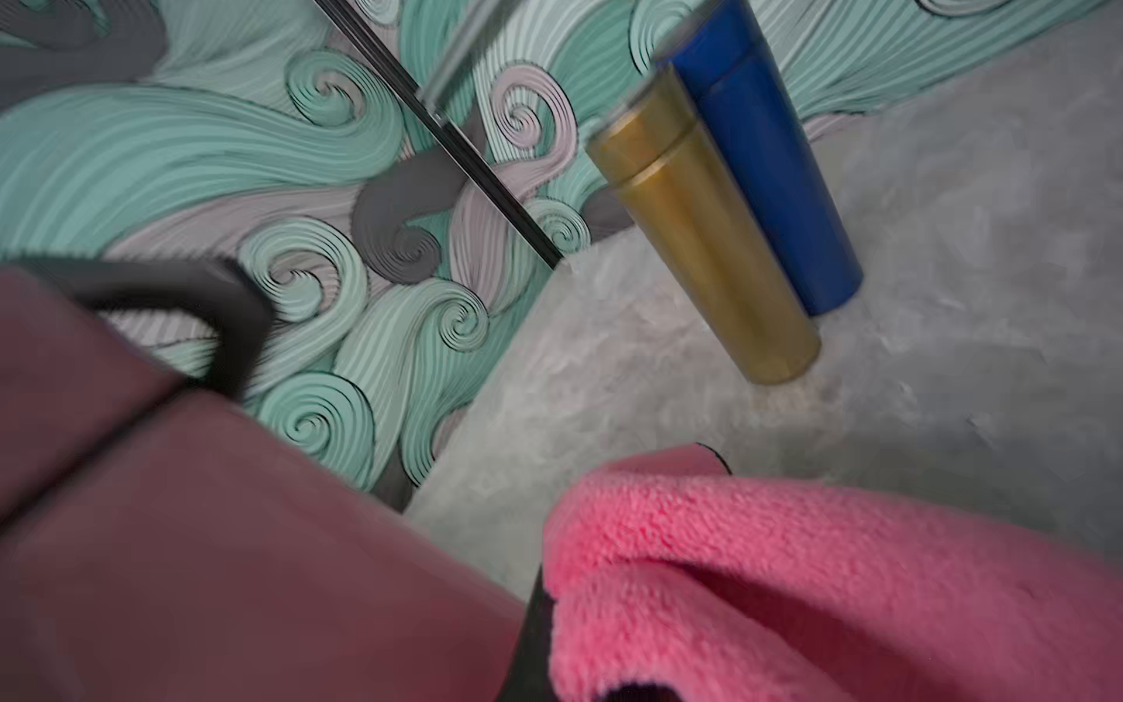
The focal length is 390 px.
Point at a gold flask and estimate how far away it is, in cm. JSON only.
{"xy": [653, 150], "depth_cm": 22.2}
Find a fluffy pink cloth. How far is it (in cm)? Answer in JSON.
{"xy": [734, 615], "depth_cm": 6.0}
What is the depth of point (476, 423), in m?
0.666
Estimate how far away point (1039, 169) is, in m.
0.285
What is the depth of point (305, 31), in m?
0.649
